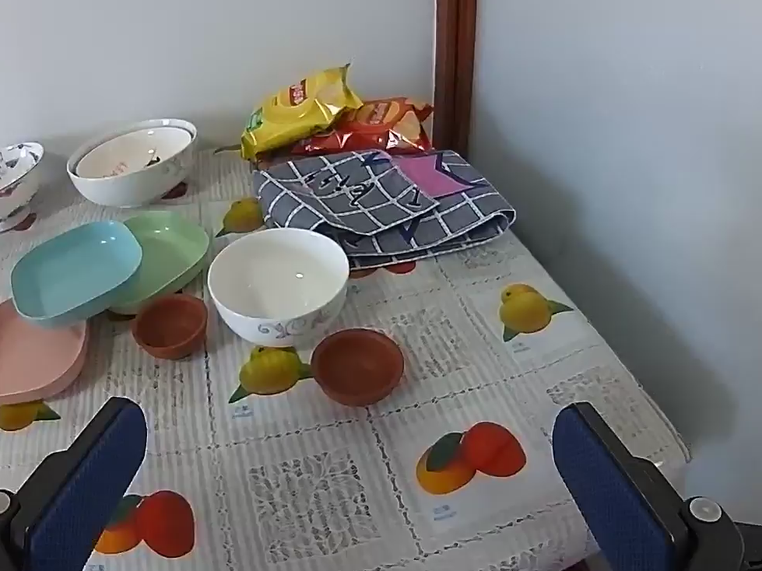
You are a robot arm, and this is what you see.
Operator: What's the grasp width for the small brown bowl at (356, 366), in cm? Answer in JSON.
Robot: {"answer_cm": 7.2}
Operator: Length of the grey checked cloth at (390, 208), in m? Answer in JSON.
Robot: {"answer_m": 0.265}
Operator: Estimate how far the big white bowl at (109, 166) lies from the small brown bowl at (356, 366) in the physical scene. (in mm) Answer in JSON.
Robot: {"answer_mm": 527}
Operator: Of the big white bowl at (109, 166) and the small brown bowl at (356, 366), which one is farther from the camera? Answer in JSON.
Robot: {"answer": "big white bowl"}
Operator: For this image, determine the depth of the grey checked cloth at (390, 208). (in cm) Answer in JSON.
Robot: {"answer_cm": 54.0}
